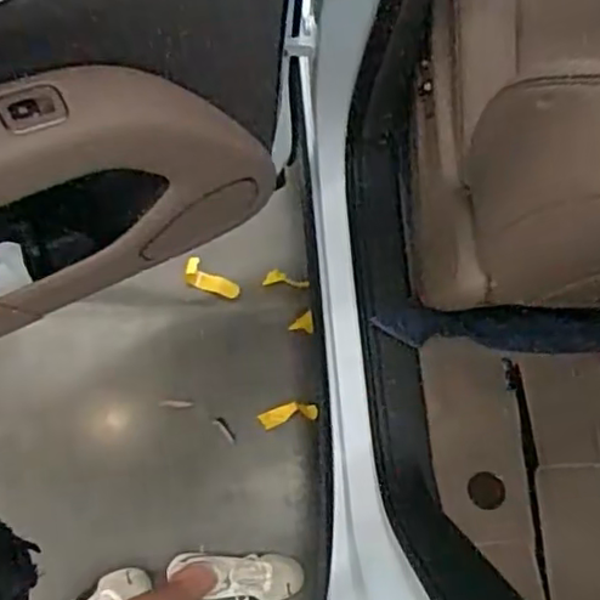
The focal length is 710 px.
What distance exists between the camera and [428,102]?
1168 mm

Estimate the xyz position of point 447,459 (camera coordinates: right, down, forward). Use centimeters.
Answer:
(24.1, 26.6, 113.4)

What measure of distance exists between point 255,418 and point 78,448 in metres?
0.379

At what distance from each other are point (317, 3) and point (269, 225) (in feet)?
1.601

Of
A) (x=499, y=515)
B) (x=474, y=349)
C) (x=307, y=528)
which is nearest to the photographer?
(x=499, y=515)

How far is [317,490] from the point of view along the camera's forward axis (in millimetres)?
1412

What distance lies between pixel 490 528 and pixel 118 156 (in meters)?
0.760

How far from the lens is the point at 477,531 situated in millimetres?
1071

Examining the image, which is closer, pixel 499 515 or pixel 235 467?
pixel 499 515

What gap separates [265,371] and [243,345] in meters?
0.076

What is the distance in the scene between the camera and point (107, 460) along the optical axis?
4.752ft

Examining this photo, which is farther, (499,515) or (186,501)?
(186,501)

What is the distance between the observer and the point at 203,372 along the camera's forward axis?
1.536 meters

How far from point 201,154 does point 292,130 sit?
45.9cm

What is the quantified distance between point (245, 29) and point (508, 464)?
28.91 inches

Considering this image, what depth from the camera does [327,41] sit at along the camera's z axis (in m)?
1.191

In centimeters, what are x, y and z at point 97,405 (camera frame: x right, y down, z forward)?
(-43.6, 23.2, 149.5)

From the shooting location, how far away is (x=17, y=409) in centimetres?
146.3

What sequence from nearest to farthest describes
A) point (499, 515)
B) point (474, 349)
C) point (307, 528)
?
point (499, 515), point (474, 349), point (307, 528)

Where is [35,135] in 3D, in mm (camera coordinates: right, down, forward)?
(-265, -158, 739)

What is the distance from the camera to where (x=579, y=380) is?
3.940 feet

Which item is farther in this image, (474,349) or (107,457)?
(107,457)

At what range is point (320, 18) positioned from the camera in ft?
3.779
